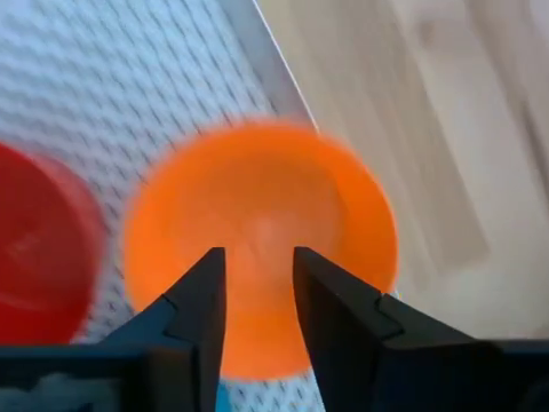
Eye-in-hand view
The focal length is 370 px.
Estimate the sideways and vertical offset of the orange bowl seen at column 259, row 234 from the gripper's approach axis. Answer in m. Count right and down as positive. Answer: (0.003, 0.029)
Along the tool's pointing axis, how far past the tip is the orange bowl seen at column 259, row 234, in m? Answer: 0.084
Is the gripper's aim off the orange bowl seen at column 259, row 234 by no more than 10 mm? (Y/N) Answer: N.
